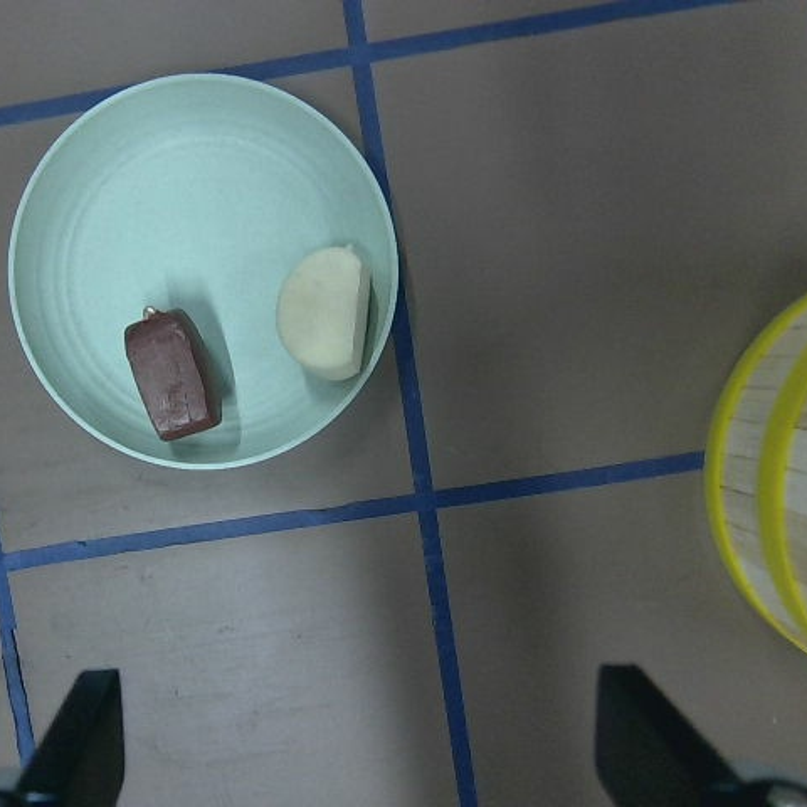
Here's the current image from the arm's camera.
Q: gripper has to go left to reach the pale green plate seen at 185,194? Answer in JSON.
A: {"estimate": true}
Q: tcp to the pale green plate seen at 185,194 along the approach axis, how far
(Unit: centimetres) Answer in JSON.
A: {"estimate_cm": 27.3}
